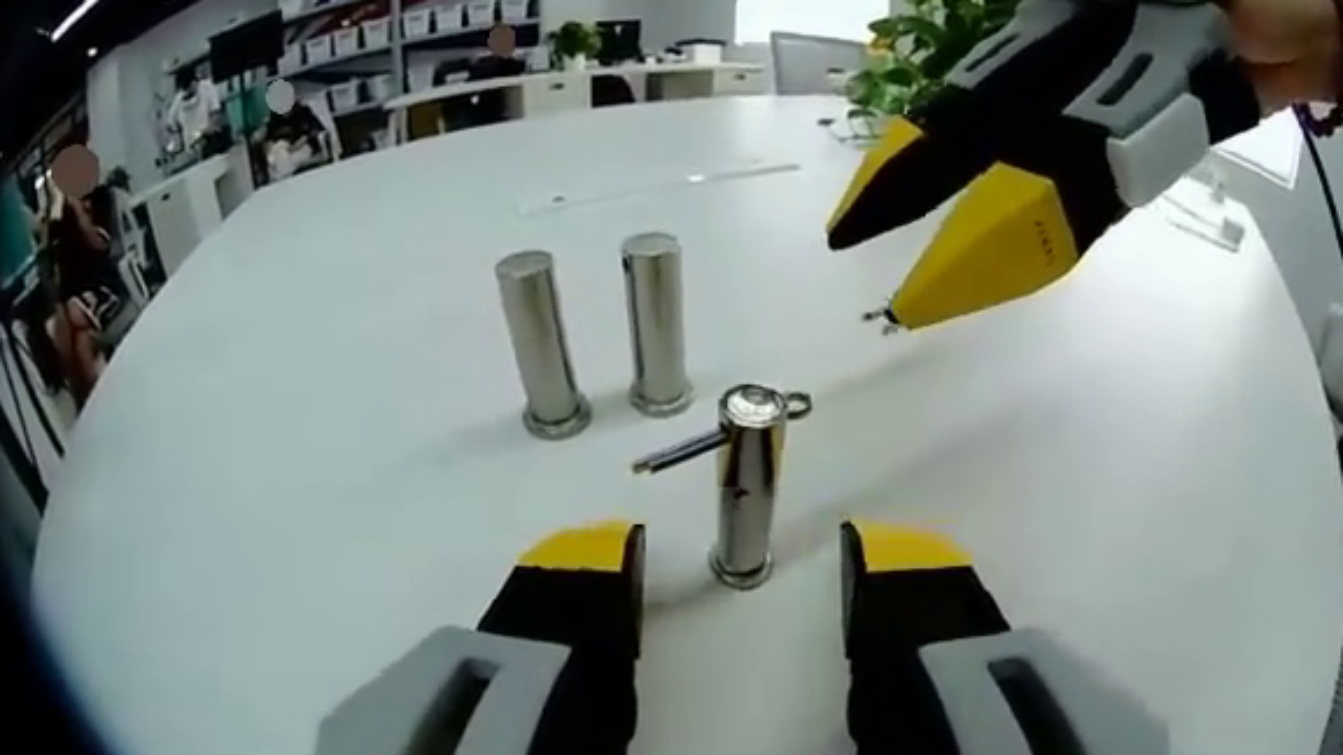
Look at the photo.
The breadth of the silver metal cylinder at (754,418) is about 0.5 inches.
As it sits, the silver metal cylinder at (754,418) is 2.5 inches tall.
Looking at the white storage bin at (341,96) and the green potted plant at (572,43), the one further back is the white storage bin.
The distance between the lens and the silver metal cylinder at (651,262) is 6.0 inches.
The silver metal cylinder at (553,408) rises 2.5 inches from the table.
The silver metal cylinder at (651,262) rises 2.6 inches from the table.
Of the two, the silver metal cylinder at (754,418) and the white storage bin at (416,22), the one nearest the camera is the silver metal cylinder.
